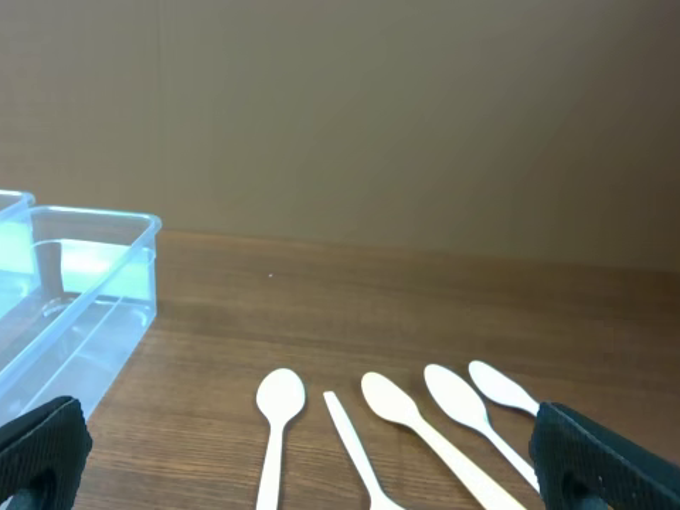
### Is the gripper currently to the right of the container at 16,337, so that it must move left?
yes

### In gripper-forward terms, how far away is the container at 16,337 from the tips?
approx. 264 millimeters

### Give the straight-line distance between the white spoon at 393,405 and the tool tip.
approx. 277 millimeters

